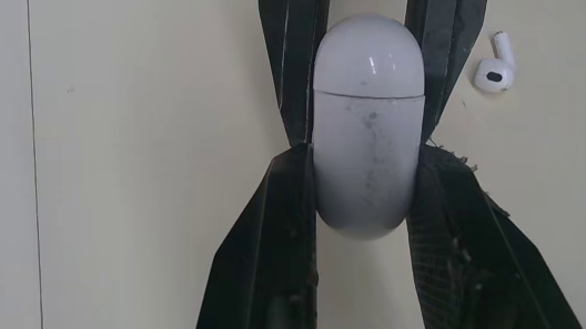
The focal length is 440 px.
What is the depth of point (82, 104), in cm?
24.3
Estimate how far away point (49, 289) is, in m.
0.213
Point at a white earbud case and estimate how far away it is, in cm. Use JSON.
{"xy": [367, 136], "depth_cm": 7.7}
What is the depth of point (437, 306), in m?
0.072
